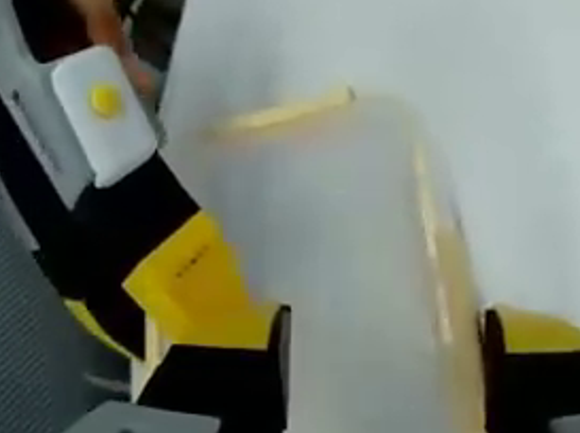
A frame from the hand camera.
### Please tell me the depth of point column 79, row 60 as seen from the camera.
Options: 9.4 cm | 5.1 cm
9.4 cm

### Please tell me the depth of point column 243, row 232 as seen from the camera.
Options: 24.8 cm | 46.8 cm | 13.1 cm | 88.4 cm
24.8 cm

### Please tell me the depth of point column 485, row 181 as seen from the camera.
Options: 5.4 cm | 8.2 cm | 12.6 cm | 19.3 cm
19.3 cm

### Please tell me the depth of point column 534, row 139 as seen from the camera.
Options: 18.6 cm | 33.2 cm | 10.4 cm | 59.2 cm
18.6 cm

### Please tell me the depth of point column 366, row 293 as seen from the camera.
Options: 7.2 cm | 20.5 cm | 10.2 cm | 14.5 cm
20.5 cm

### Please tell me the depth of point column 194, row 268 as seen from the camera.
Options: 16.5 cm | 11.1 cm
11.1 cm

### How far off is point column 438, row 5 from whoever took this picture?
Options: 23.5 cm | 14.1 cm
23.5 cm

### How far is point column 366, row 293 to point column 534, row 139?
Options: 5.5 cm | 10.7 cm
10.7 cm

